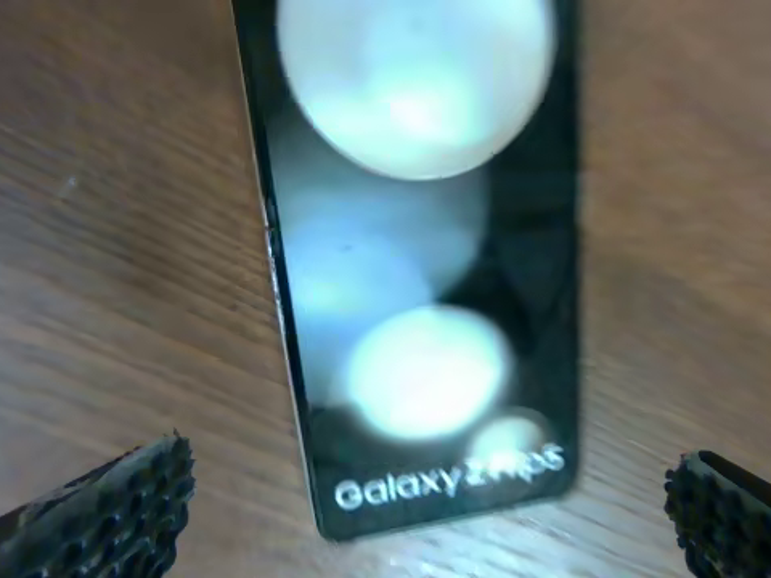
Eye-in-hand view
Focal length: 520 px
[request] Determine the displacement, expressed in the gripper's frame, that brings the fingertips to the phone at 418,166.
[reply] left 0.2 in, up 1.9 in, forward 1.5 in
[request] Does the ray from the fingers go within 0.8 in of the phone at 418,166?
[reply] no
